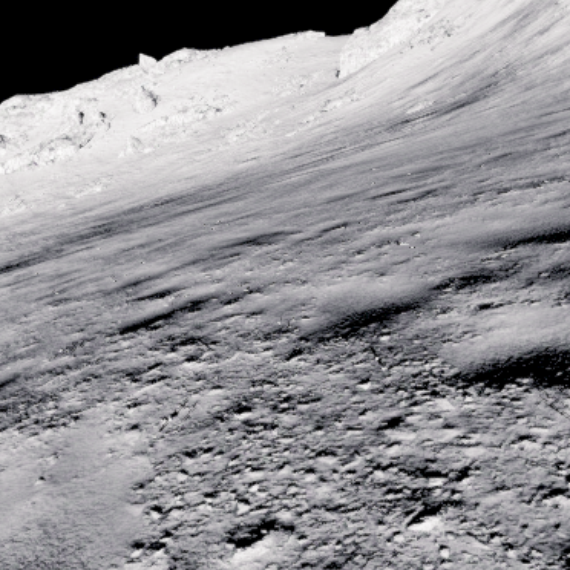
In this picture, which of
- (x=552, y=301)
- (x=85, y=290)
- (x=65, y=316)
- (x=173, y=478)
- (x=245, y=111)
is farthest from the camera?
(x=245, y=111)

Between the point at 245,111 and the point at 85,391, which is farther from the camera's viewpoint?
the point at 245,111

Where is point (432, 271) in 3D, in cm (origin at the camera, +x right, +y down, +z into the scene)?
(107, -11, 378)

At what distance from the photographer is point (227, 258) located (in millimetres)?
6310

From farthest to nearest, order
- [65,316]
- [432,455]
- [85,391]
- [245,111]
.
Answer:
[245,111]
[65,316]
[85,391]
[432,455]

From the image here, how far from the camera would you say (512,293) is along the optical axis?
309 cm

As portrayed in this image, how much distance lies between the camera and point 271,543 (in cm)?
171

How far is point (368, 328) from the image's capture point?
3120 mm

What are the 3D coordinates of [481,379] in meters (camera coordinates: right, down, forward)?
(0.86, 0.41, 2.33)

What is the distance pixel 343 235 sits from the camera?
5.67 metres

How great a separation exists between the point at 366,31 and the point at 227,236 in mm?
47158

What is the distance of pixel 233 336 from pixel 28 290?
24.3ft

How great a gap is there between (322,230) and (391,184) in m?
3.05

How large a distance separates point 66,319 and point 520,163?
658cm

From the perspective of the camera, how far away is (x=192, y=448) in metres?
2.35

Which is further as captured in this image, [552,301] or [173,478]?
[552,301]

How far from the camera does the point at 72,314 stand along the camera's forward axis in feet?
18.9

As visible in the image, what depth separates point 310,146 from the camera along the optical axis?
2824 centimetres

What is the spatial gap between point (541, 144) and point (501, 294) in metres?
6.67

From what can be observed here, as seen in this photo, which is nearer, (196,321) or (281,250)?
(196,321)

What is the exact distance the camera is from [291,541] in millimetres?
1699

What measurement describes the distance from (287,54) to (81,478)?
60.9m

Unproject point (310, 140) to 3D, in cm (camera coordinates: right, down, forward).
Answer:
(146, -916, 3050)
